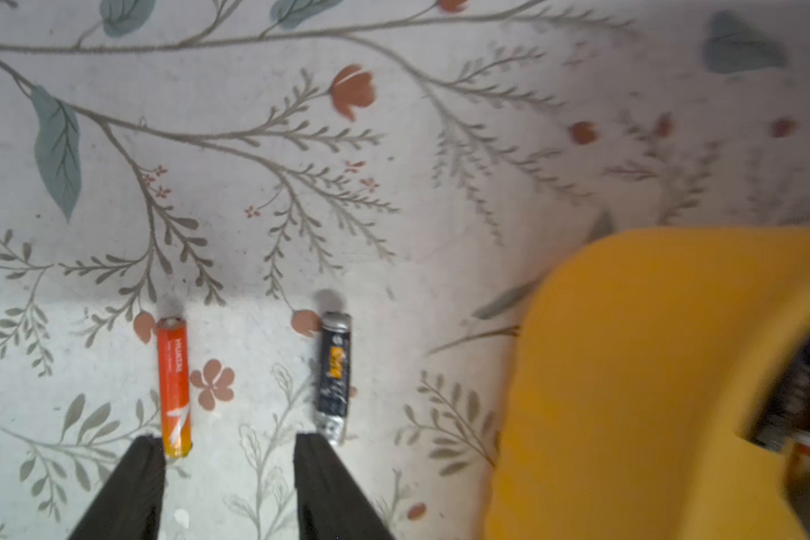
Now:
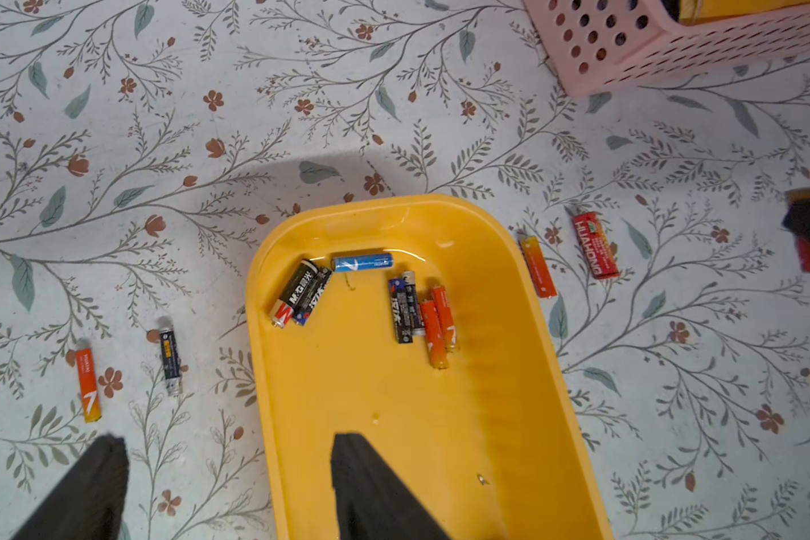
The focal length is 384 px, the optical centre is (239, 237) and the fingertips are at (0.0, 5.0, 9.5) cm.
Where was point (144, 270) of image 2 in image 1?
[311, 189]
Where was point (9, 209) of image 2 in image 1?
out of view
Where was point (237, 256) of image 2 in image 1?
[505, 203]
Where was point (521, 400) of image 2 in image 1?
out of view
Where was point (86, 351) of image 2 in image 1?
[179, 329]
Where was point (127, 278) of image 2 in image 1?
[274, 196]
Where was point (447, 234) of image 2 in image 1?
out of view
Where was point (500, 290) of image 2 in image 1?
out of view
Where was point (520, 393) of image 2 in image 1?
out of view
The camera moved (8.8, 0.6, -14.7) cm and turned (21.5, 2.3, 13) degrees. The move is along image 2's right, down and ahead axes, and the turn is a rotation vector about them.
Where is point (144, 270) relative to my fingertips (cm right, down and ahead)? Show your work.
Match in image 1: (311, 189)
Lens distortion: small
Corrected for the turn = (311, 189) rotated by (-21.5, -2.3, -13) degrees = (300, 320)
Disparity in x = 300 - 144 = 156 px
Pixels from centre = 300 - 239 = 61 px
Depth = (focal length * move right - pixels from centre * move ahead) / disparity = (384 * 8.8 - 61 * (-14.7)) / 156 = (3379.2 - (-896.7)) / 156 = 4275.9 / 156 = 27.4 cm
Right of the camera ≈ -6.8 cm
Down from the camera ≈ 2.2 cm
Offset = (right, down, depth) - fingertips = (-6.8, 2.2, 27.4) - (0.0, 5.0, 9.5) = (-6.8, -2.8, 17.9) cm
Between the fingers? no
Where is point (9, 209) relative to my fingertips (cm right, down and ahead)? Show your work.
Match in image 1: out of view, so can't triangulate
Estimated depth ≈ 28.0 cm
Right of the camera ≈ -16.7 cm
Down from the camera ≈ -1.9 cm
Offset = (right, down, depth) - fingertips = (-16.7, -1.9, 28.0) - (0.0, 5.0, 9.5) = (-16.7, -6.9, 18.5) cm
Between the fingers? no
